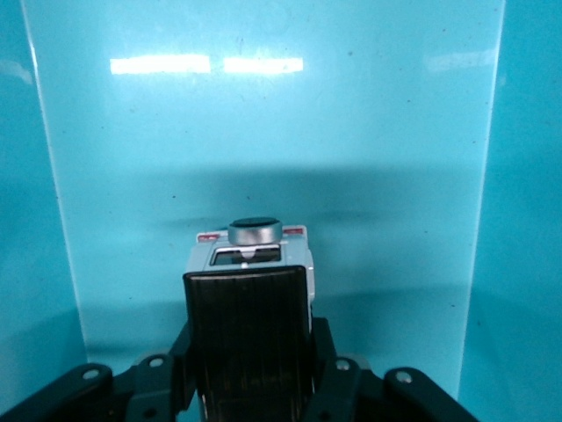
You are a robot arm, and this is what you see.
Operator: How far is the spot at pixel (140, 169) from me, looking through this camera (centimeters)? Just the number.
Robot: 16.6
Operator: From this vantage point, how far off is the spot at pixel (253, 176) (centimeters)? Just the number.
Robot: 17.0
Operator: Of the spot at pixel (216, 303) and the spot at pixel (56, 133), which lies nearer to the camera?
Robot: spot at pixel (216, 303)
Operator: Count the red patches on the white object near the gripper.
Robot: Two red patches
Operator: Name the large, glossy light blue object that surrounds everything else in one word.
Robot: Bin
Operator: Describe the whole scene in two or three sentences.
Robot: A black gripper reaches into a glossy light blue bin with smooth walls. Just beyond its dark central part is a white object with red patches and a round silver piece, which looks like a toy vehicle. Bright overhead light reflects off the far surface of the bin.
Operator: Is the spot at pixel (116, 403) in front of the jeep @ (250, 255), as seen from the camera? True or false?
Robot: True.
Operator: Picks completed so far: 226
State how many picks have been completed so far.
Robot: So far, 226 picks have been completed.
